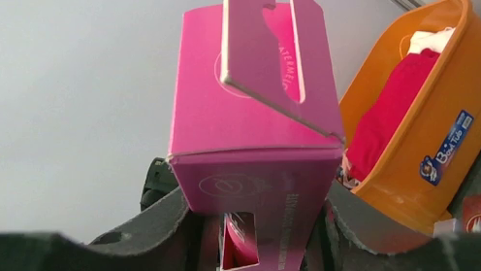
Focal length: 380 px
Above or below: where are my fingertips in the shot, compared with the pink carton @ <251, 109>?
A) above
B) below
B)

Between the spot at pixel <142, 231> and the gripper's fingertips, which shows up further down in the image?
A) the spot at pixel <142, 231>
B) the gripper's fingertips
A)

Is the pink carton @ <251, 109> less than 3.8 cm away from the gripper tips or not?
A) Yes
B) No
B)

